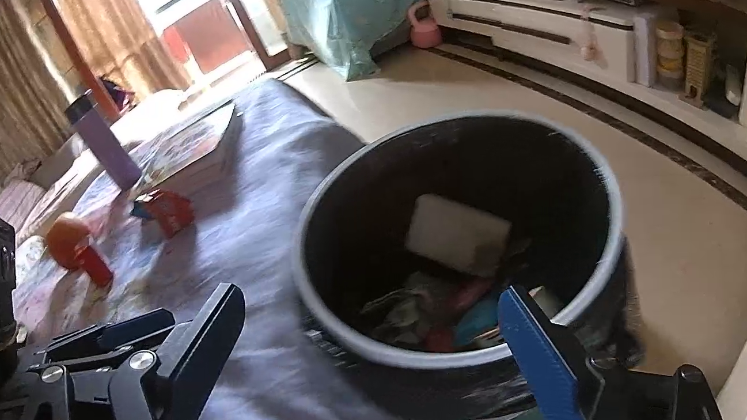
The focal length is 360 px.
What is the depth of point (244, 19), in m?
2.295
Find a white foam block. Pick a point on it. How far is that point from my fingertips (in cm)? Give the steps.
Where the fingertips would meet: pixel (372, 290), depth ≈ 12.9 cm
White foam block: pixel (456, 235), depth ≈ 27.5 cm
Ahead = object depth − fingertip depth = 27.5 − 12.9 = 14.6 cm
Right of the fingertips ≈ 6.7 cm
Down from the fingertips ≈ -0.2 cm
Total distance = √(ahead² + right² + down²) = √(14.6² + 6.7² + (-0.2)²) = 16.1 cm
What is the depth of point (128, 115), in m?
1.989
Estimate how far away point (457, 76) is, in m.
1.420
